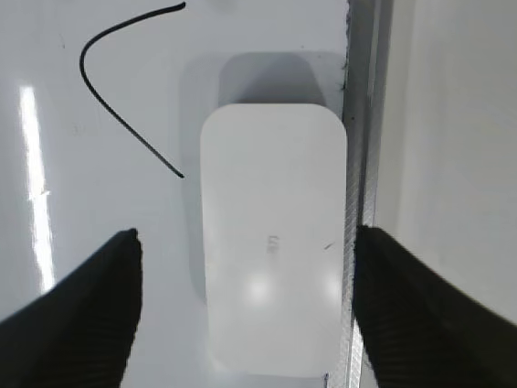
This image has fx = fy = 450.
> I need the width of the white glossy eraser.
60mm
> how far away is the white glossy eraser from the camera in this shot
182mm
